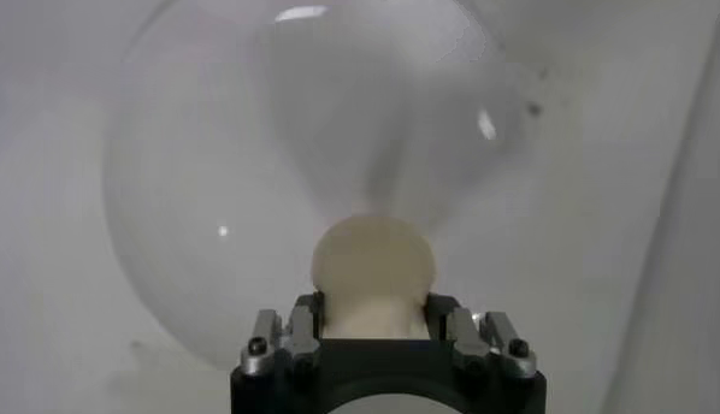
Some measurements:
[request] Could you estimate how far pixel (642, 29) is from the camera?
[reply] Close to 31.6 cm.
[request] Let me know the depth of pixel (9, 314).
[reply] Roughly 26.9 cm from the viewpoint.
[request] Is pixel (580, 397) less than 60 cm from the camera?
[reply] Yes.
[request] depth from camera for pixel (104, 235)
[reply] It's about 27.3 cm away.
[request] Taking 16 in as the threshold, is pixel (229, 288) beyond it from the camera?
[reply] No.
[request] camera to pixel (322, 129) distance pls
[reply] It's 28.4 cm away.
